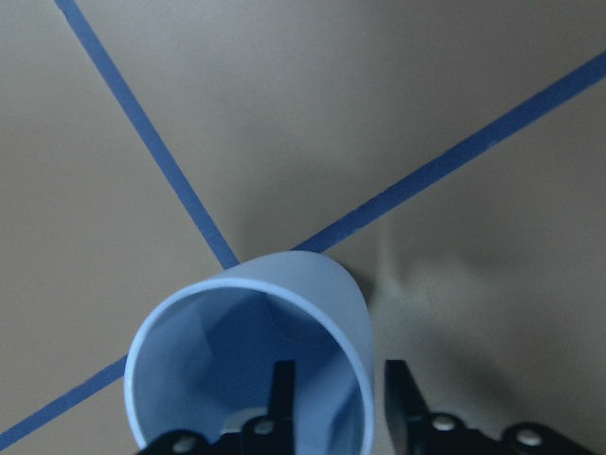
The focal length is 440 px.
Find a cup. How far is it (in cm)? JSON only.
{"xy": [250, 379], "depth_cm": 20.8}
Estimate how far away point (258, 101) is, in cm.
22.8
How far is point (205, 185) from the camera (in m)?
0.241
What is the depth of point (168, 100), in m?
0.238
